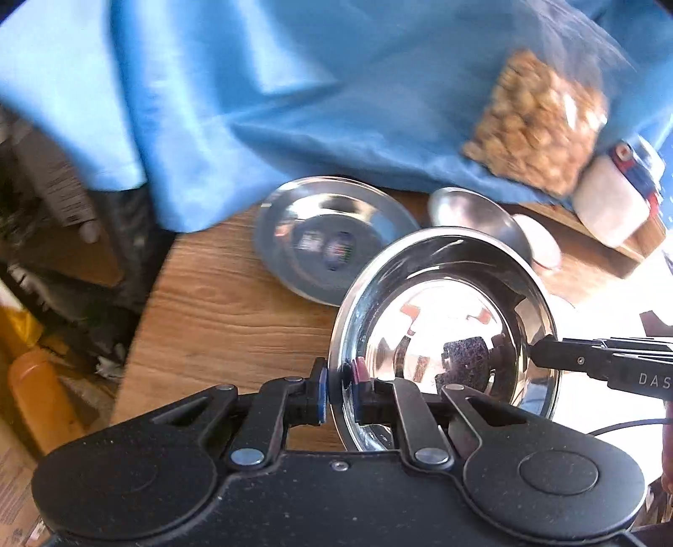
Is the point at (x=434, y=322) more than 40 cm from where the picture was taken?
No.
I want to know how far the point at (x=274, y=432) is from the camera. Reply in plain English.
From the viewpoint of this photo, the point at (x=274, y=432) is 7 cm away.
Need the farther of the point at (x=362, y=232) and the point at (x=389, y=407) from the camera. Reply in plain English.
Depth comparison of the point at (x=362, y=232) and the point at (x=389, y=407): the farther is the point at (x=362, y=232).
